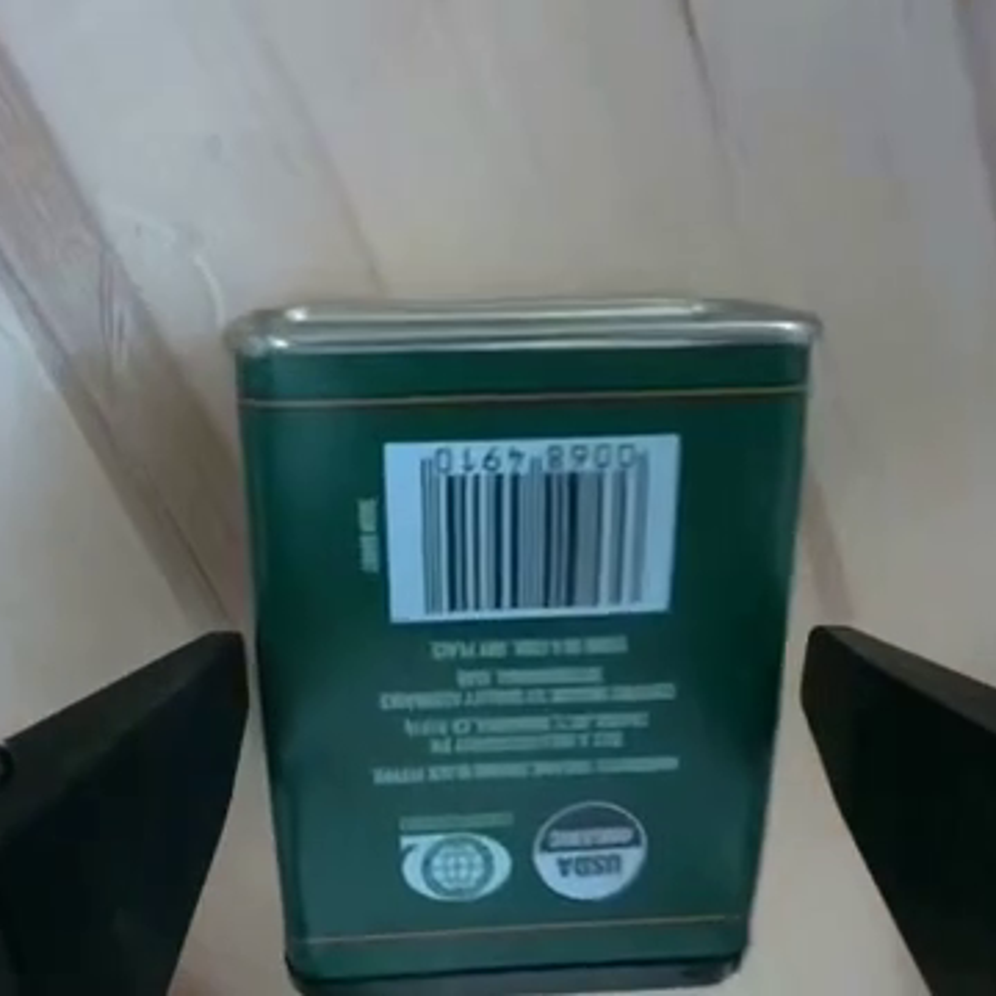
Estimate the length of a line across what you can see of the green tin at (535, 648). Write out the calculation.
Real span ≈ 5.6 cm
Opposite edges: (255, 648), (784, 648)
Span in the image = 784 - 255 = 529 px
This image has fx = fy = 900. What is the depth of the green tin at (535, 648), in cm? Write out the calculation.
Depth = focal length × real span / span in the image = 900 × 5.6 / 529 = 9.5 cm
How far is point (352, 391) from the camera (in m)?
0.083
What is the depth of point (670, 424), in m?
0.086
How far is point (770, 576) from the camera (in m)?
0.092
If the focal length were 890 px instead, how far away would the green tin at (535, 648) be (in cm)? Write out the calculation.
Depth = focal length × real span / span in the image = 890 × 5.6 / 529 = 9.4 cm
